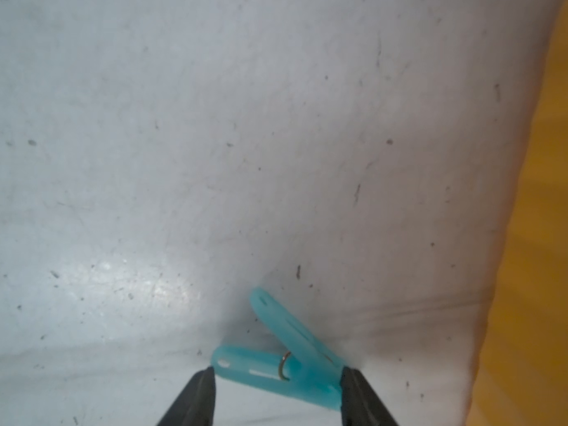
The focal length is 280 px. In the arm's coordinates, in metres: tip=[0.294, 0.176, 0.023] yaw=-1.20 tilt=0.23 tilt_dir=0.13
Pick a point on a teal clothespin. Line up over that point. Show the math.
Teal clothespin: pixel (304, 349)
Spot straight below the gripper: (280, 368)
Offset right in the image ≈ 0.008 m
Offset up in the image ≈ 0.008 m
Image right, in the arm's axes = (cos(yaw), sin(yaw)) = (cos(-1.20), sin(-1.20)) = (0.362, -0.932)
Image up, in the arm's axes = (-sin(yaw), cos(yaw)) = (0.932, 0.362)
Move = offset right · image right + offset up · image up = 0.008 · (0.362, -0.932) + 0.008 · (0.932, 0.362) = (0.010, -0.005) m
New position = tip + move = (0.294, 0.176) + (0.010, -0.005) = (0.304, 0.171) m
Distance to move = √(0.010² + (-0.005)²) = 0.011 m
Lined up to begin with (within 0.02 m)? 0.011 < 0.02, so yes
